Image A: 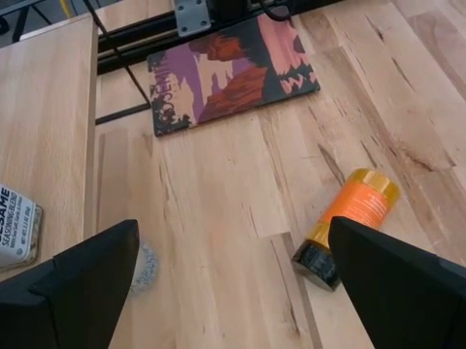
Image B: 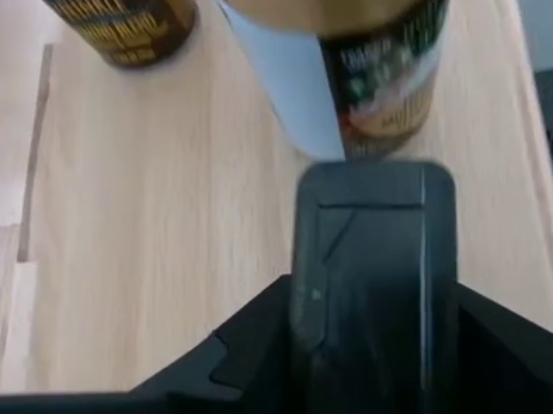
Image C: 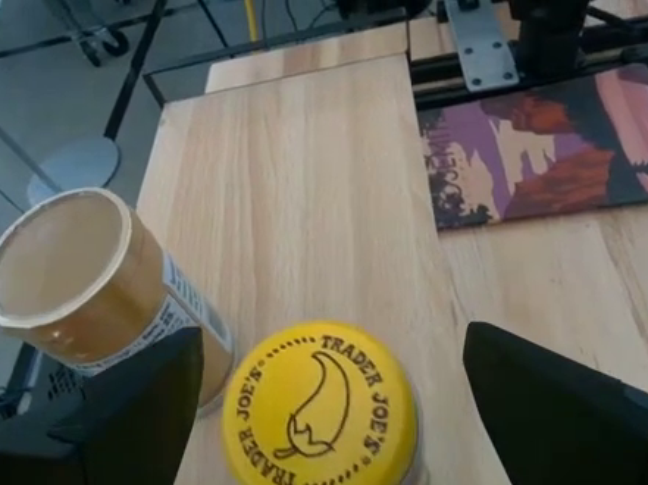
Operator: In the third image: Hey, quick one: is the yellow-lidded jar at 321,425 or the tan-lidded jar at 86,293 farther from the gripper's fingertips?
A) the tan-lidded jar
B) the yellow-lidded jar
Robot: A) the tan-lidded jar
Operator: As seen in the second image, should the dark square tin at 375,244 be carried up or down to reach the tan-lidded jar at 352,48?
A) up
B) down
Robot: A) up
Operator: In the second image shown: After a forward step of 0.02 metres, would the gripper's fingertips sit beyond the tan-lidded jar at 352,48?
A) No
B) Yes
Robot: B) Yes
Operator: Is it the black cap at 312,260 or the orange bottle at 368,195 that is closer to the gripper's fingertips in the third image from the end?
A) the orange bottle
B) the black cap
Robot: B) the black cap
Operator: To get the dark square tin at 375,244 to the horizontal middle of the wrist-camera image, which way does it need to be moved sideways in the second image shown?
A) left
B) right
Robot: A) left
